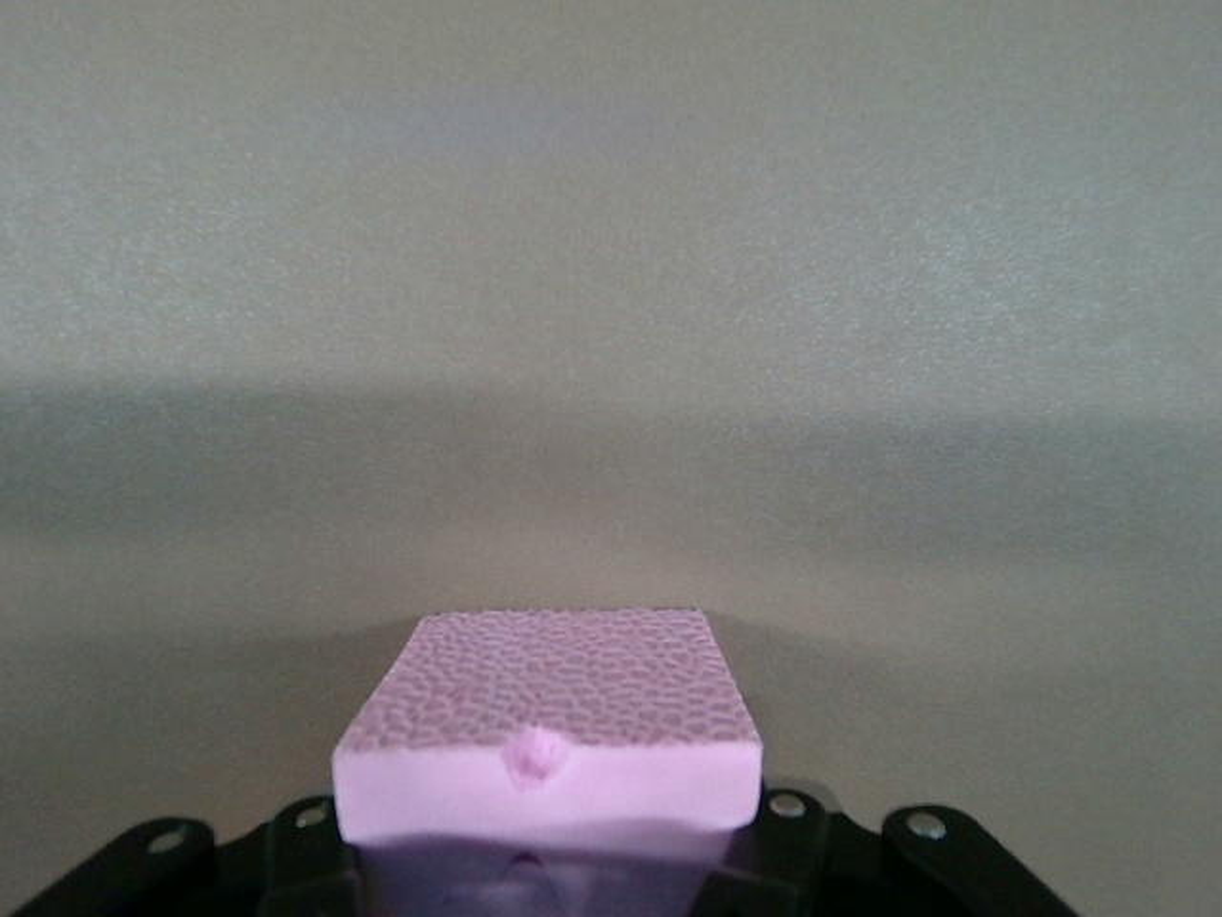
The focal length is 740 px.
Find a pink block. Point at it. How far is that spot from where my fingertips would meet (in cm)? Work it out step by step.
Where the fingertips would meet: at (567, 730), depth ≈ 16.4 cm
Pink block: at (569, 730), depth ≈ 10.6 cm
Ahead = object depth − fingertip depth = 10.6 − 16.4 = -5.8 cm
Right of the fingertips ≈ 0.4 cm
Down from the fingertips ≈ -2.1 cm
Total distance = √(ahead² + right² + down²) = √((-5.8)² + 0.4² + (-2.1)²) = 6.2 cm
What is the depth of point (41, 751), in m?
0.159
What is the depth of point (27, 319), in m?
0.147
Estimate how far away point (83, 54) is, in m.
0.141
